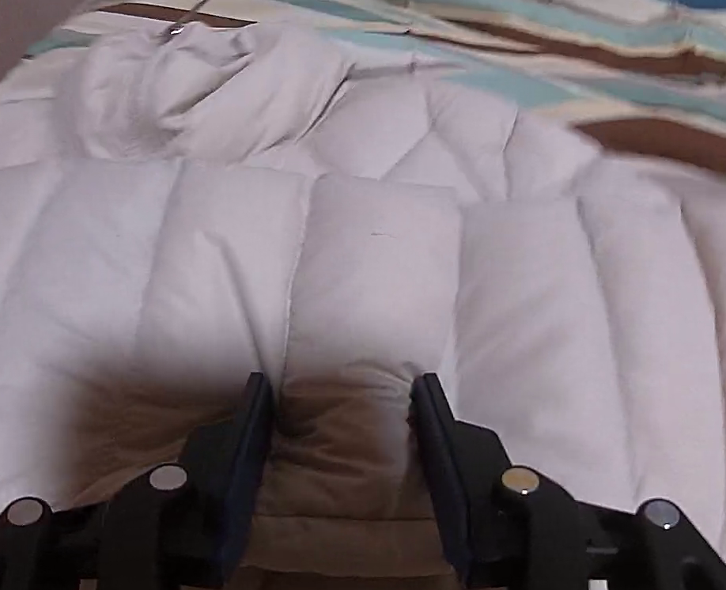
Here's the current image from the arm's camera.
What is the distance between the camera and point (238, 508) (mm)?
78
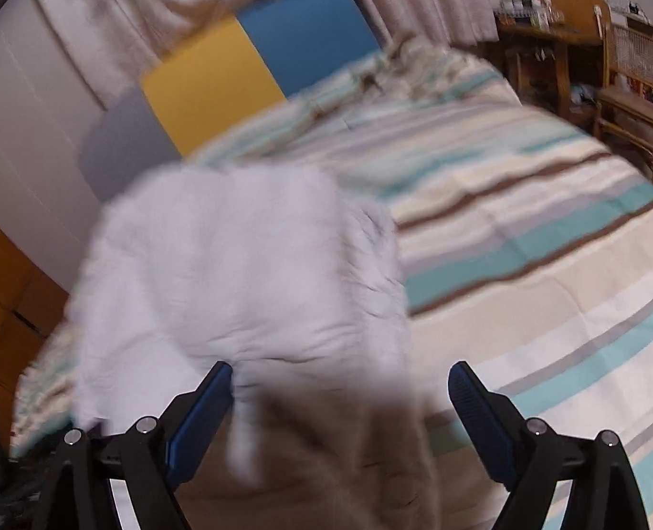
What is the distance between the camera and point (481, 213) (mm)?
227
